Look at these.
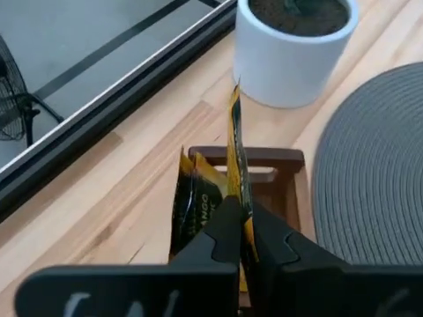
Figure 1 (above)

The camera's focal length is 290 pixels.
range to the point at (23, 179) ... 20.8 centimeters.
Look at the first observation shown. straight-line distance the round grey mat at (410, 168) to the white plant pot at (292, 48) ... 14.0 centimeters.
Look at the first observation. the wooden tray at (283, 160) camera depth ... 16.8 centimeters.
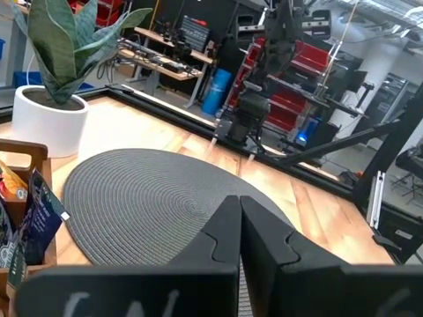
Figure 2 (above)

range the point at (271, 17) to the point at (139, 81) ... 362.5 centimeters.
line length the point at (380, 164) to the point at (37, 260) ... 76.0 centimeters.
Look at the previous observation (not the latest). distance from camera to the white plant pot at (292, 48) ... 20.9 centimeters.
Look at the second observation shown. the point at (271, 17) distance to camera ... 53.6 centimeters.
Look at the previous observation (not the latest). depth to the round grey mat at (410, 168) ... 23.3 centimeters.
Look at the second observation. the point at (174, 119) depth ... 76.1 centimeters.
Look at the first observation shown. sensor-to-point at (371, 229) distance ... 20.8 centimeters.
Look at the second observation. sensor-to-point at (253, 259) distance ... 8.0 centimeters.
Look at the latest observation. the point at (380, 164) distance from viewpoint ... 71.9 centimeters.
